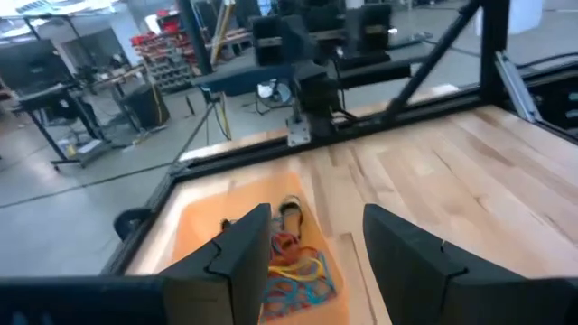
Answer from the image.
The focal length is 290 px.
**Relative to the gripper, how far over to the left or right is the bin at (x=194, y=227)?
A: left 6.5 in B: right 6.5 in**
A

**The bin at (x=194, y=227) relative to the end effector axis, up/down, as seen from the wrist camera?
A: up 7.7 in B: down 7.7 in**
B

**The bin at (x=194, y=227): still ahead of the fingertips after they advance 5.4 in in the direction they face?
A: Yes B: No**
A

